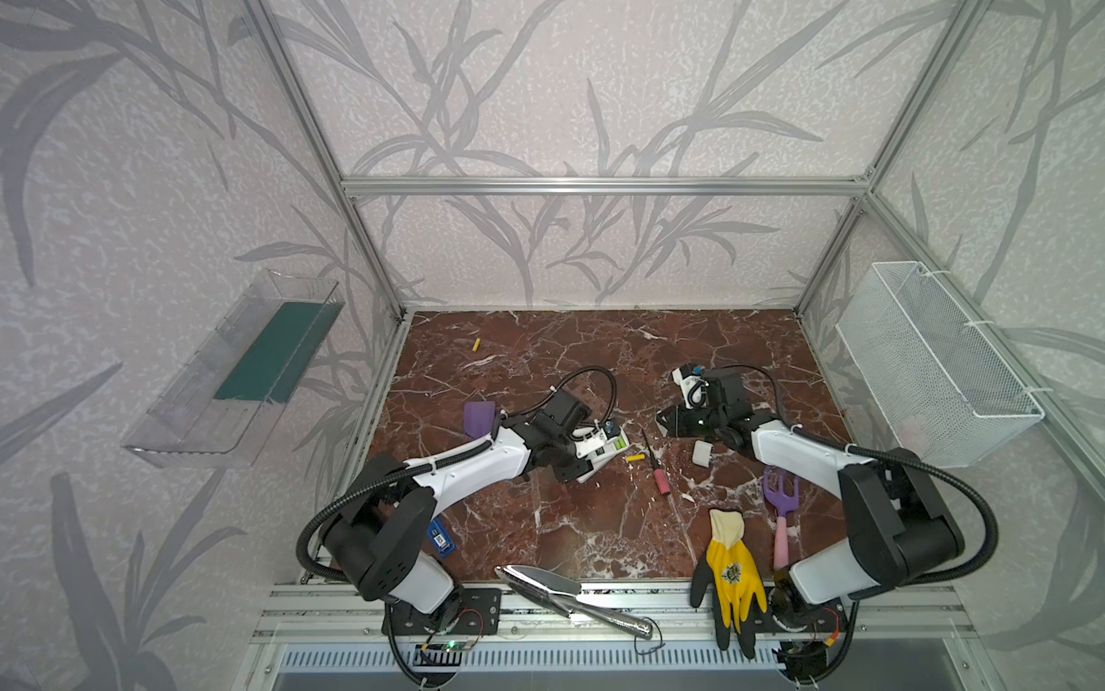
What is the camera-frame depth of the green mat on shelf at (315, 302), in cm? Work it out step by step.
Edges: (285, 300), (345, 303)
Physical size ≈ 11.9 cm
Apparent size = √((345 − 285)² + (303 − 300)²) = 60 px
Focal length ≈ 420 px
Depth = focal length × physical size ÷ apparent size = 420 × 11.9 ÷ 60 = 83.3 cm
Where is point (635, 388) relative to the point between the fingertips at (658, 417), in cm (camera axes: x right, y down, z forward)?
-3.2, -4.8, 14.6
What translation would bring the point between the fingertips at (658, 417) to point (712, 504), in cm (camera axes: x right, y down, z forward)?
10.7, 17.5, -4.0
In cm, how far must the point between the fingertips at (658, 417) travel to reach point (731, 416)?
21.7
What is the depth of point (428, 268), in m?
1.18
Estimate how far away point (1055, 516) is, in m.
0.61
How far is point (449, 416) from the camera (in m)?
1.03
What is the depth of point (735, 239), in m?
1.12
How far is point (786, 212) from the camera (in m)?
1.06
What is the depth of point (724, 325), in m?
1.22
